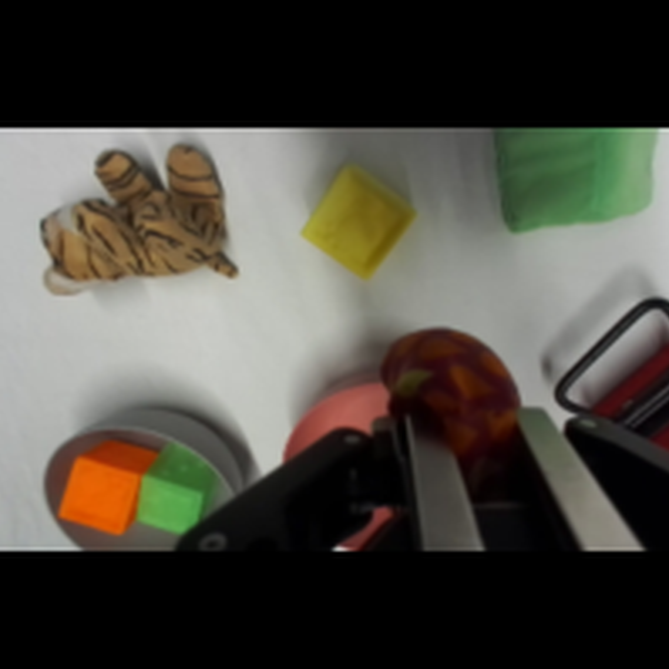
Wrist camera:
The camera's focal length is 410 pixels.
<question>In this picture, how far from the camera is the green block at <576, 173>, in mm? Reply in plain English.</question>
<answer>The green block at <576, 173> lies at roughly 249 mm from the camera.</answer>
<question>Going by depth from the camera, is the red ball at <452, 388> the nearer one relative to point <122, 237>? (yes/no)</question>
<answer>yes</answer>
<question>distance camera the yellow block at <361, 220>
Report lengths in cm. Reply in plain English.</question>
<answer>The yellow block at <361, 220> is at a depth of 26.7 cm.</answer>
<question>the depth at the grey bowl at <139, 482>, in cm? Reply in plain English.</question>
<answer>Relative to the camera, the grey bowl at <139, 482> sits at a depth of 35.4 cm.</answer>
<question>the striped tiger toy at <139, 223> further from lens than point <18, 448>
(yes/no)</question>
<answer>no</answer>
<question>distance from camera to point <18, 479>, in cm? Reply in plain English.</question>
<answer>The distance from the camera to point <18, 479> is 44.8 cm.</answer>
